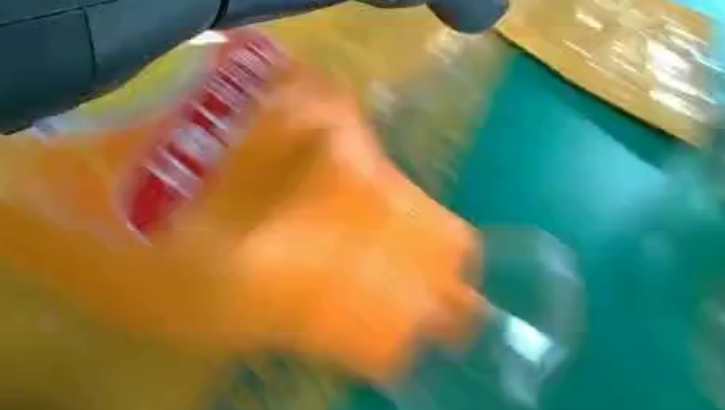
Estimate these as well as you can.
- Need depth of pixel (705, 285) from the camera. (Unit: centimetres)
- Approx. 24.0 cm.
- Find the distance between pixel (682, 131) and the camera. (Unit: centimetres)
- Approx. 27.3 cm.
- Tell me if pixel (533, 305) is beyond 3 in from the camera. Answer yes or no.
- Yes.
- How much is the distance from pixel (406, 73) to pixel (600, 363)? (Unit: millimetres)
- Approx. 111 mm.
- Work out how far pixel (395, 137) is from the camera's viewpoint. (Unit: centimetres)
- Approx. 22.2 cm.
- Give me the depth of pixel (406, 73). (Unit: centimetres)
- Approx. 23.8 cm.
